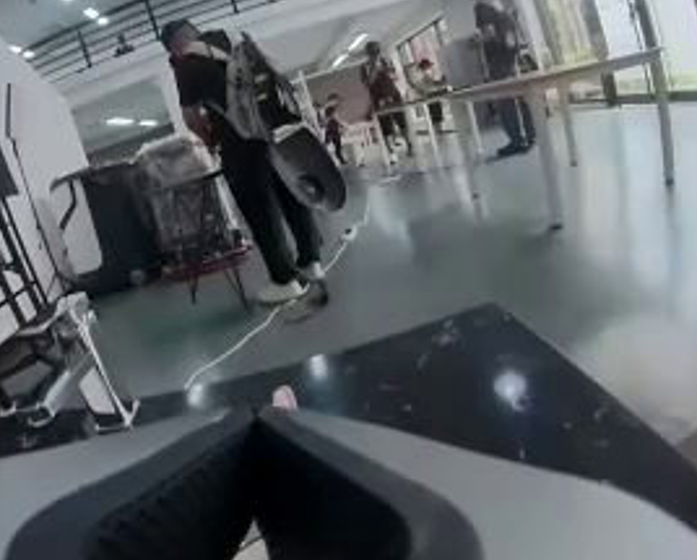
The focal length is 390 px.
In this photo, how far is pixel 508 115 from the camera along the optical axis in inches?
127.48

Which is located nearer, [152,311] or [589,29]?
[152,311]

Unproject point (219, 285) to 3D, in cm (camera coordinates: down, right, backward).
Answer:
(4.5, -74.7, -222.0)

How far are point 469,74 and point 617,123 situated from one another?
2409 millimetres

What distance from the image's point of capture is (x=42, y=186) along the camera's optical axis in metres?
2.208

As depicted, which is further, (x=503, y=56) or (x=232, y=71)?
(x=503, y=56)

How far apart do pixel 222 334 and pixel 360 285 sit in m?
0.677

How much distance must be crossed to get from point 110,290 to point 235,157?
1.630 metres

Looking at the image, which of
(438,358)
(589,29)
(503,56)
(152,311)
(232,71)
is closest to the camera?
(438,358)

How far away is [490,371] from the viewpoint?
38.2 centimetres

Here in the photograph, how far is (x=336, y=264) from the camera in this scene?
2.174 meters

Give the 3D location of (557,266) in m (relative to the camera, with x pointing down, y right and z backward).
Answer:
(-0.031, 0.848, -1.556)

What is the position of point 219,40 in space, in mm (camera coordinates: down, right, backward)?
(-1057, -545, -1451)

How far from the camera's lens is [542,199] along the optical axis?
7.300ft

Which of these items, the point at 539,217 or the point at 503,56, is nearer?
the point at 539,217

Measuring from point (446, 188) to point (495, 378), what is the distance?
274.9 centimetres

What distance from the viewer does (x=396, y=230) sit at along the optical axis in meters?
2.415

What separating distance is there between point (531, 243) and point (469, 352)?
1579 mm

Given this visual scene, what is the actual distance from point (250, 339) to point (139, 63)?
4.384 metres

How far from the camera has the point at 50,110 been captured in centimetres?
257.7

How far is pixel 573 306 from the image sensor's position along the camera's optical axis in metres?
1.303

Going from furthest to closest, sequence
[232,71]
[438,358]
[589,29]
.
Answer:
[589,29] → [232,71] → [438,358]

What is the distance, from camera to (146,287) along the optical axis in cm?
247.6
